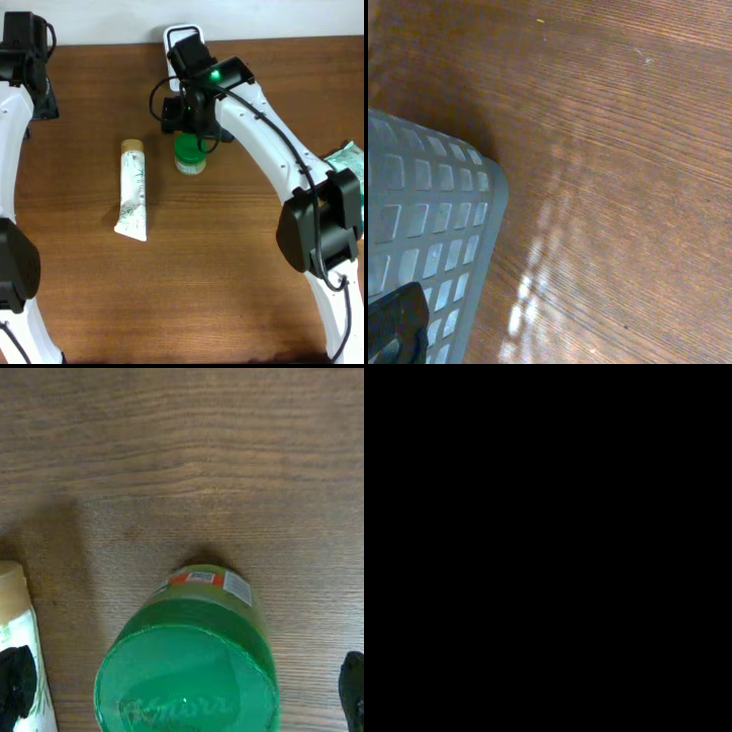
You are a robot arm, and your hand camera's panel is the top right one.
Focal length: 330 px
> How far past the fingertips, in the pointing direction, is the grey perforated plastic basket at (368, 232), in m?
roughly 0.088 metres
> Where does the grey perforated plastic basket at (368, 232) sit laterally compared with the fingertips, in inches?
left: 5.1 inches
